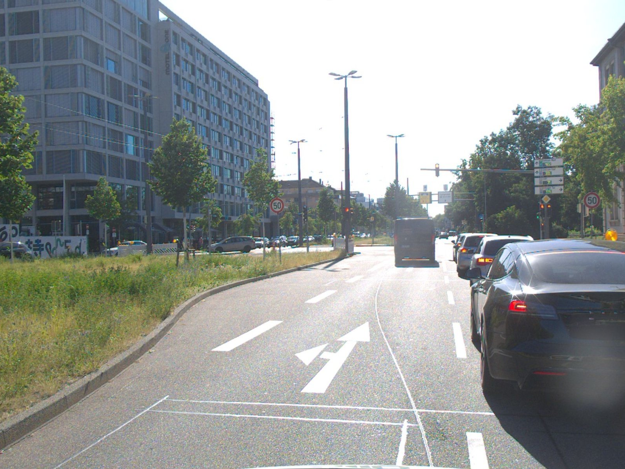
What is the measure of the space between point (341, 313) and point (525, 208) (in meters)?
71.2

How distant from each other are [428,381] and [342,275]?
16.3 metres

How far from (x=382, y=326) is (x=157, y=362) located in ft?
13.2

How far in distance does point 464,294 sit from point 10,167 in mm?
10662

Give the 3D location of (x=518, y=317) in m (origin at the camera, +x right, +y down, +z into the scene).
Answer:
(1.75, 0.67, 5.32)

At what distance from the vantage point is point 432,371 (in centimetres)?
702

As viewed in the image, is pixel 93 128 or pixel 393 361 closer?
pixel 393 361

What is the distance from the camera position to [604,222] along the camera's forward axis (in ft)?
136

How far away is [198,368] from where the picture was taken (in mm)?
7298

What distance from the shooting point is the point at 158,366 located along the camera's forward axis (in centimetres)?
745

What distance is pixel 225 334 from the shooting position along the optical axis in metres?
9.68

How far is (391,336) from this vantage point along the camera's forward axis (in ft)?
30.7

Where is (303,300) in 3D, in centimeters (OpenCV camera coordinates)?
(-20, 144, 1438)

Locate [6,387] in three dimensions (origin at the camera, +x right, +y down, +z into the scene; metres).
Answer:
(-2.85, 1.36, 5.95)

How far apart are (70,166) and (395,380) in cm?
7234

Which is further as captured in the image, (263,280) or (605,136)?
(605,136)

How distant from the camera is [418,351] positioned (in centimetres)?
834

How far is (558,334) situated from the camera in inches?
197

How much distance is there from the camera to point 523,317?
17.4ft

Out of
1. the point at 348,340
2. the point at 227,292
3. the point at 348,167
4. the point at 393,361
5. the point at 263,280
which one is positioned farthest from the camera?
the point at 348,167

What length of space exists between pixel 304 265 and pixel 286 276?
4.67m

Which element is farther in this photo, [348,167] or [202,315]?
[348,167]

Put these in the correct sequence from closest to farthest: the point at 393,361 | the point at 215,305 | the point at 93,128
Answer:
the point at 393,361 → the point at 215,305 → the point at 93,128
